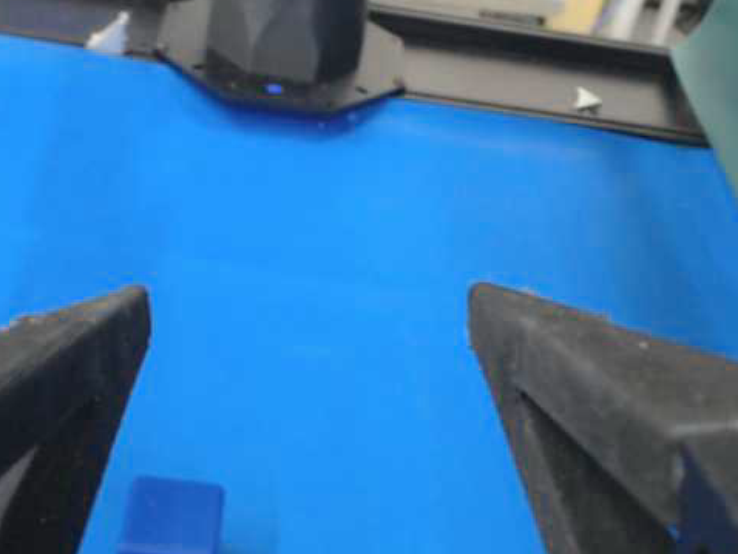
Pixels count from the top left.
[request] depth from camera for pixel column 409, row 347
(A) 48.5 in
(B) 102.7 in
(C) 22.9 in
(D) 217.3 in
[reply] C
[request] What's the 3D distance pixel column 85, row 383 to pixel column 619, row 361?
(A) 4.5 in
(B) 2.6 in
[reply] B
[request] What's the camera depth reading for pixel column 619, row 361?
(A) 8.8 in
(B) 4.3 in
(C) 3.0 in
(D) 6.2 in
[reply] B
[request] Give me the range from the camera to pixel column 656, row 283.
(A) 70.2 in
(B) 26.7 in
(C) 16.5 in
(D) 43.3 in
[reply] B
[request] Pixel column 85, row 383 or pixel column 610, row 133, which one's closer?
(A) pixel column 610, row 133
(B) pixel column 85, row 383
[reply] B
